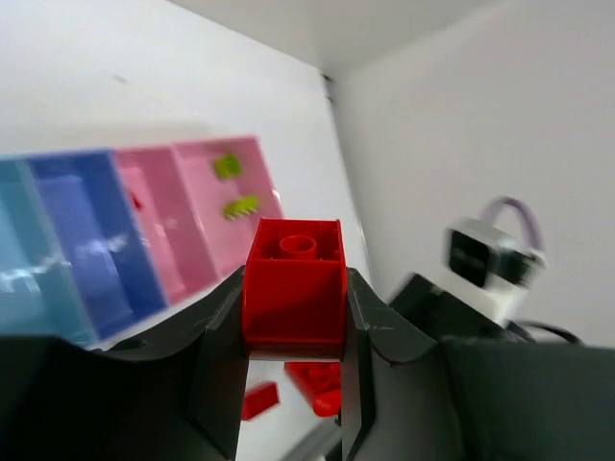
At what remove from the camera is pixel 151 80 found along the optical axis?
19.51 inches

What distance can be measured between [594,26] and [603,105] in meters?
0.138

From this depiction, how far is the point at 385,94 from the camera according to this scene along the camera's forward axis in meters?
0.882

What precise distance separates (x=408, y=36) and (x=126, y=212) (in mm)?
716

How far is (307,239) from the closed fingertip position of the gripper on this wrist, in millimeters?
18

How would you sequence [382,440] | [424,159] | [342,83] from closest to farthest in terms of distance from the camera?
[382,440] < [424,159] < [342,83]

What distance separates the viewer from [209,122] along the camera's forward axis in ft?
1.848

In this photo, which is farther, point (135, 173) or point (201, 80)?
point (201, 80)

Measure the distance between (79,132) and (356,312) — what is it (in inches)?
16.79

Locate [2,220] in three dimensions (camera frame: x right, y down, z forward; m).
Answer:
(-0.273, -0.012, 0.334)

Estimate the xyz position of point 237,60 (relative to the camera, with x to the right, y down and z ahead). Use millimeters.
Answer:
(-120, -299, 645)

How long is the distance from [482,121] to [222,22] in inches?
21.18

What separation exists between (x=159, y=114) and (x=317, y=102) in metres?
0.432

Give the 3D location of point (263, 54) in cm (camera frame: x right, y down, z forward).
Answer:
(-8.3, -34.0, 71.1)

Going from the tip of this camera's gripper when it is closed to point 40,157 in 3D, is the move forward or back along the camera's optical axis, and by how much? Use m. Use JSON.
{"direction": "forward", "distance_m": 0.154}

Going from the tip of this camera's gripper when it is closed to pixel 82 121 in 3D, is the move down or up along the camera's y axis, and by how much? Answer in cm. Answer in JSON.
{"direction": "up", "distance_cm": 14.0}

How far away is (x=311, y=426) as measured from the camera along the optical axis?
0.616 m

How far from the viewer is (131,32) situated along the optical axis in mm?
484

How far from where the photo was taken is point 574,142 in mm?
689

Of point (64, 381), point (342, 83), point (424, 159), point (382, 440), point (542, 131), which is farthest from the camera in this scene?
point (342, 83)

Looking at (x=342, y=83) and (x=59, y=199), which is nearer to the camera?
(x=59, y=199)

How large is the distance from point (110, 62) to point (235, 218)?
9.97 inches

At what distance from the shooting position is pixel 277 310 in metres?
0.115

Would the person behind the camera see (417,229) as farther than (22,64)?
Yes

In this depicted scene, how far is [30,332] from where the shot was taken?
0.333m

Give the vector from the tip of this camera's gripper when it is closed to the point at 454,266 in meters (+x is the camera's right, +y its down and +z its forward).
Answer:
(0.121, 0.009, 0.147)

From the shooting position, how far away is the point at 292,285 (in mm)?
118
